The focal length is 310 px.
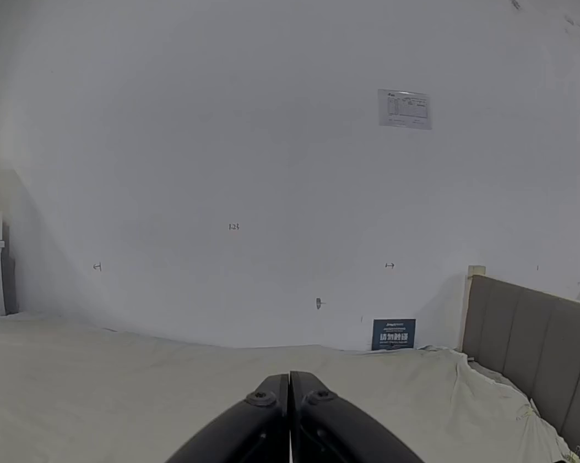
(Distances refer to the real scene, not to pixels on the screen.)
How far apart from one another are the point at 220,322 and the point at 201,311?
88mm

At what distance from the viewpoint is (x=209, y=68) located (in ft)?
3.944

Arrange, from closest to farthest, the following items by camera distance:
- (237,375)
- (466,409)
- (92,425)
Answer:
(92,425) < (466,409) < (237,375)

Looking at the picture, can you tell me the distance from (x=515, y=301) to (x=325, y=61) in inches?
44.35

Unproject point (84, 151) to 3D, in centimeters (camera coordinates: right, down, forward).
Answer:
(-96.3, -38.1, 123.9)

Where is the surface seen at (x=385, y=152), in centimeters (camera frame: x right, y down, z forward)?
(37.2, -31.3, 116.4)

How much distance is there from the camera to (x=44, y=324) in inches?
41.10

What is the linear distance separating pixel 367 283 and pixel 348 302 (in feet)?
0.340

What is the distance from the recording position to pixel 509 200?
3.707ft

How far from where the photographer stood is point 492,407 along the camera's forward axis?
1.942 ft

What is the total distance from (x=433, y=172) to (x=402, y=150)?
0.153 metres

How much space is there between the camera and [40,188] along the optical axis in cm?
125.7

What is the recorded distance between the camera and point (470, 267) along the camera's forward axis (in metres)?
1.082

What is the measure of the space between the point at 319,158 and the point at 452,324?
0.870m

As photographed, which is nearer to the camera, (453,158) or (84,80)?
(453,158)

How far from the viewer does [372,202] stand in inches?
45.94

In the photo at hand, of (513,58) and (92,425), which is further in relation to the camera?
(513,58)

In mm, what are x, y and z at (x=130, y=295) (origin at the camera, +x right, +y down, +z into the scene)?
(-689, 272, 1219)

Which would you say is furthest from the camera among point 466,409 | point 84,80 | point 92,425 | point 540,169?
point 84,80

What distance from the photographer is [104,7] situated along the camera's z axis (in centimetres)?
123.5

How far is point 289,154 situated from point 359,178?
0.933 feet

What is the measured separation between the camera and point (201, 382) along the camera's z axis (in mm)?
796
